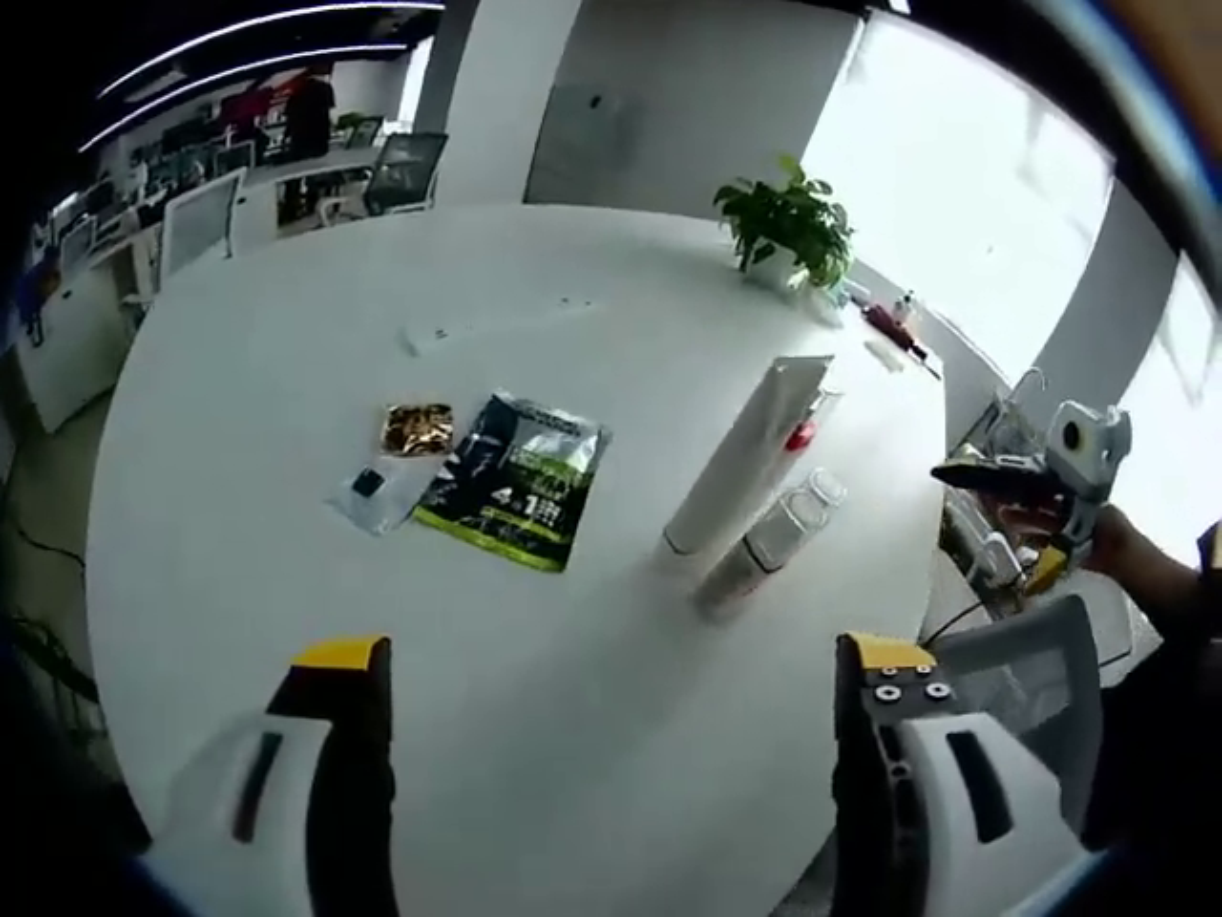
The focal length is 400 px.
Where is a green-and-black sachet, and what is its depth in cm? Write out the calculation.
Position in the image: (512, 478)
Endpoints: (452, 454), (585, 503)
Apparent span = sqrt((585 - 452)^2 + (503 - 454)^2) = 142 px
Real span: about 11.4 cm
Depth = focal length * real span / apparent span = 400 * 11.4 / 142 = 32.1 cm
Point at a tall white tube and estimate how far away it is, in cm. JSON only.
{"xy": [745, 459], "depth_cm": 20.2}
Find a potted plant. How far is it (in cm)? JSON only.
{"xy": [785, 220], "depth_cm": 76.6}
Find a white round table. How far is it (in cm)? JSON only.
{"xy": [631, 726], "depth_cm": 20.5}
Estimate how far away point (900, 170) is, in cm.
140.2
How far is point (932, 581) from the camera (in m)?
0.363
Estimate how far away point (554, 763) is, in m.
0.180
